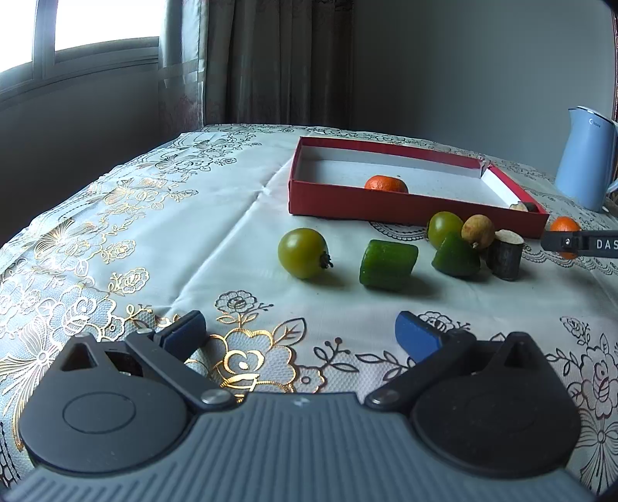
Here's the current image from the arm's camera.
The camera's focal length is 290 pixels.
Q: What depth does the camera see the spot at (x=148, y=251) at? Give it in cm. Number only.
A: 21.0
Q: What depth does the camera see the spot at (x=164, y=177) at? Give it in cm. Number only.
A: 35.3
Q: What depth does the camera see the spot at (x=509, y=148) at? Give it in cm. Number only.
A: 92.1
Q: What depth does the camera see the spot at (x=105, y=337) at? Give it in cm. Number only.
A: 13.5
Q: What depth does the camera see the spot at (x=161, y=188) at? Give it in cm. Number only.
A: 32.2
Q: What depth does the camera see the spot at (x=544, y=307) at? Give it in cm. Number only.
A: 16.6
